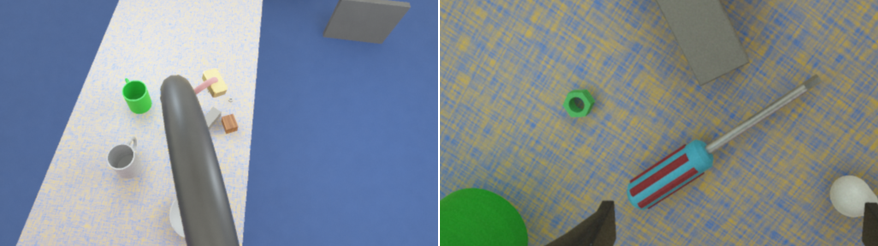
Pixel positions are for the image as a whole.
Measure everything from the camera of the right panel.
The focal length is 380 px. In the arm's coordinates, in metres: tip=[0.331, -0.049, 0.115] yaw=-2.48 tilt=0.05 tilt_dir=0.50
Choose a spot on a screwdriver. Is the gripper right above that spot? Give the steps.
Screwdriver: pixel (697, 156)
Spot straight below the gripper: (736, 143)
Offset right in the image ~ -0.023 m
Offset up in the image ~ -0.001 m
Image right, in the arm's axes = (cos(yaw), sin(yaw)) = (cos(-2.48), sin(-2.48)) = (-0.789, -0.614)
Image up, in the arm's axes = (-sin(yaw), cos(yaw)) = (0.614, -0.789)
Move = offset right * image right + offset up * image up = -0.023 * (-0.789, -0.614) + (-0.001) * (0.614, -0.789) = (0.018, 0.015) m
New position = tip + move = (0.331, -0.049) + (0.018, 0.015) = (0.349, -0.034) m
Length of the move = sqrt(0.018**2 + 0.015**2) = 0.023 m
Lined up (within 0.02 m)? 0.023 >= 0.02, so no
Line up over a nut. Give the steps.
Nut: pixel (573, 108)
Spot straight below the gripper: (736, 143)
Offset right in the image ~ -0.106 m
Offset up in the image ~ 0.024 m
Image right, in the arm's axes = (cos(yaw), sin(yaw)) = (cos(-2.48), sin(-2.48)) = (-0.789, -0.614)
Image up, in the arm's axes = (-sin(yaw), cos(yaw)) = (0.614, -0.789)
Move = offset right * image right + offset up * image up = -0.106 * (-0.789, -0.614) + 0.024 * (0.614, -0.789) = (0.098, 0.046) m
New position = tip + move = (0.331, -0.049) + (0.098, 0.046) = (0.429, -0.003) m
Length of the move = sqrt(0.098**2 + 0.046**2) = 0.108 m
Lined up already (within 0.02 m)? 0.108 >= 0.02, so no
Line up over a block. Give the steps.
Block: pixel (688, 0)
Spot straight below the gripper: (736, 143)
Offset right in the image ~ -0.026 m
Offset up in the image ~ 0.091 m
Image right, in the arm's axes = (cos(yaw), sin(yaw)) = (cos(-2.48), sin(-2.48)) = (-0.789, -0.614)
Image up, in the arm's axes = (-sin(yaw), cos(yaw)) = (0.614, -0.789)
Move = offset right * image right + offset up * image up = -0.026 * (-0.789, -0.614) + 0.091 * (0.614, -0.789) = (0.076, -0.056) m
New position = tip + move = (0.331, -0.049) + (0.076, -0.056) = (0.407, -0.105) m
Length of the move = sqrt(0.076**2 + (-0.056)**2) = 0.094 m
Lined up already (within 0.02 m)? 0.094 >= 0.02, so no
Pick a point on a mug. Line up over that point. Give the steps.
Mug: pixel (469, 240)
Spot straight below the gripper: (736, 143)
Offset right in the image ~ -0.159 m
Offset up in the image ~ -0.048 m
Image right, in the arm's axes = (cos(yaw), sin(yaw)) = (cos(-2.48), sin(-2.48)) = (-0.789, -0.614)
Image up, in the arm's axes = (-sin(yaw), cos(yaw)) = (0.614, -0.789)
Move = offset right * image right + offset up * image up = -0.159 * (-0.789, -0.614) + (-0.048) * (0.614, -0.789) = (0.096, 0.135) m
New position = tip + move = (0.331, -0.049) + (0.096, 0.135) = (0.427, 0.086) m
Length of the move = sqrt(0.096**2 + 0.135**2) = 0.166 m
Lined up already (within 0.02 m)? 0.166 >= 0.02, so no
